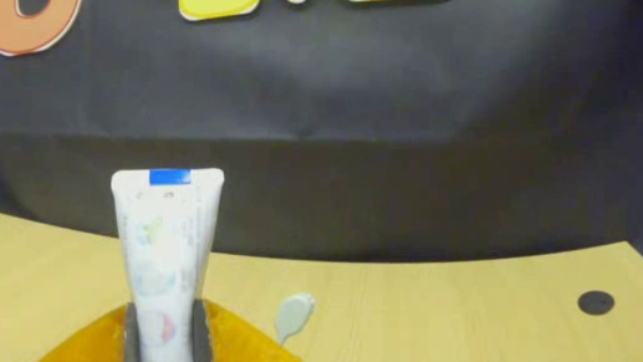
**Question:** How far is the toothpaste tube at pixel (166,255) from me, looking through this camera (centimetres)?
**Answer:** 13.1 centimetres

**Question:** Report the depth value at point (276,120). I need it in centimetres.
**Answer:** 45.6 centimetres

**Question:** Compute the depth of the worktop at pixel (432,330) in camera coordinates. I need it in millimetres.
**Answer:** 350 millimetres

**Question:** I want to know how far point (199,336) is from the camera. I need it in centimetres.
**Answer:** 11.6 centimetres

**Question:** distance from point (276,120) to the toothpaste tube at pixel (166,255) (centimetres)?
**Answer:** 34.4 centimetres

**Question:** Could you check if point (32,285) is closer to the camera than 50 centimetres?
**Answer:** yes

